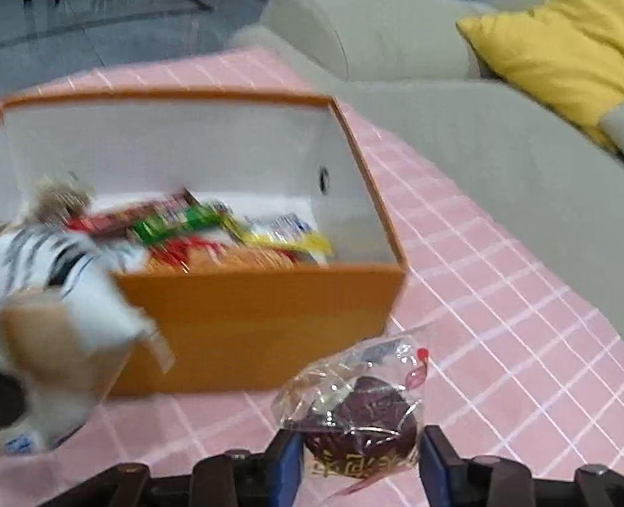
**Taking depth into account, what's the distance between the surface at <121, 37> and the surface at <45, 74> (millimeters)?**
Somewhere around 407 millimeters.

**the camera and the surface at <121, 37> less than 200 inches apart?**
Yes

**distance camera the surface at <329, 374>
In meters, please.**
Estimated at 0.140 meters.

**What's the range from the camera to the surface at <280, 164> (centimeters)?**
Roughly 44.8 centimeters.

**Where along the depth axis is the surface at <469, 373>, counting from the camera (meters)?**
About 0.361 meters.

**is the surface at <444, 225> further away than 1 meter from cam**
No

